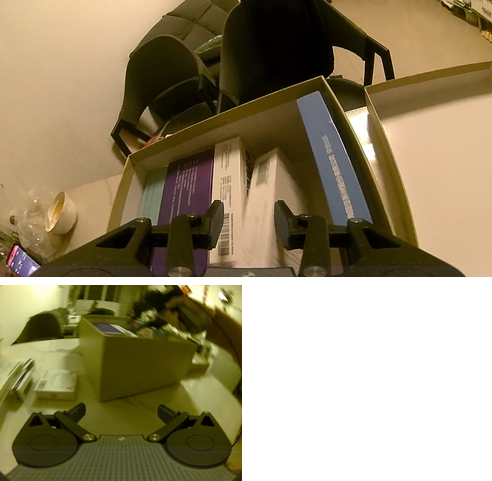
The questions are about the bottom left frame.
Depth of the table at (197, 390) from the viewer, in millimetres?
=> ~262 mm
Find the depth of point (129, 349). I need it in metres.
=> ~0.143 m
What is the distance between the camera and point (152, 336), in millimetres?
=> ~343 mm
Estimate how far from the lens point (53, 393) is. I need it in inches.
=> ~6.3 in
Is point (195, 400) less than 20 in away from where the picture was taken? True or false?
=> true
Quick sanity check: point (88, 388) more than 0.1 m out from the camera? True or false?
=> true
